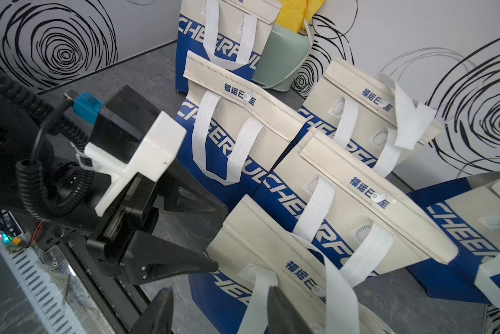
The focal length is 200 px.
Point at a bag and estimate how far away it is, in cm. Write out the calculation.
Location: (237, 23)
Edges: (177, 46), (264, 46)
Apparent size = 264 - 177 = 87 px
Physical size ~ 19.9 cm
Depth = focal length * physical size / apparent size = 200 * 19.9 / 87 = 45.7 cm
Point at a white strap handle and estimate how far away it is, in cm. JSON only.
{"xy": [249, 132], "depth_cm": 27.9}
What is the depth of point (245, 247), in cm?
19.8
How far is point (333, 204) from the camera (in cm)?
27.8
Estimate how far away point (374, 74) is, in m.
0.572
